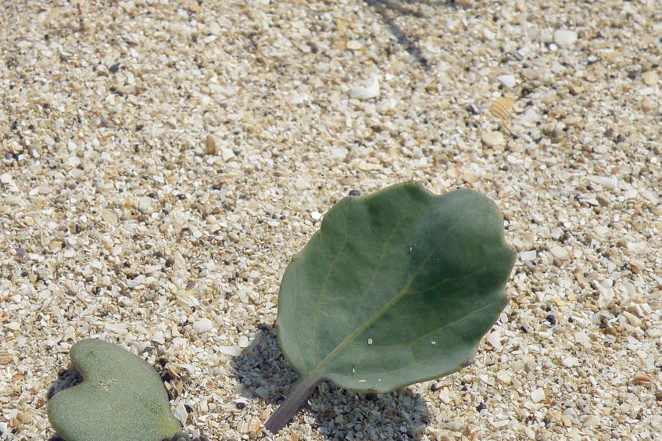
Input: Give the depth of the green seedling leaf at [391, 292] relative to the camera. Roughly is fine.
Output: about 165 millimetres
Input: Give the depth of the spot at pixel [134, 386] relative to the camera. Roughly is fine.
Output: about 161 millimetres
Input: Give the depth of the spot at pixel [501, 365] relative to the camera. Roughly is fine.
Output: about 176 millimetres
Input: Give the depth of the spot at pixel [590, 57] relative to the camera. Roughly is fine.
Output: about 210 millimetres
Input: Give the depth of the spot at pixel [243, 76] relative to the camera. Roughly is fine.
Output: about 206 millimetres
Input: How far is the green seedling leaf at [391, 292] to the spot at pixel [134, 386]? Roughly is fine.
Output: about 39 millimetres
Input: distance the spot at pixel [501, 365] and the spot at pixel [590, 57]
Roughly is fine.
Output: about 69 millimetres
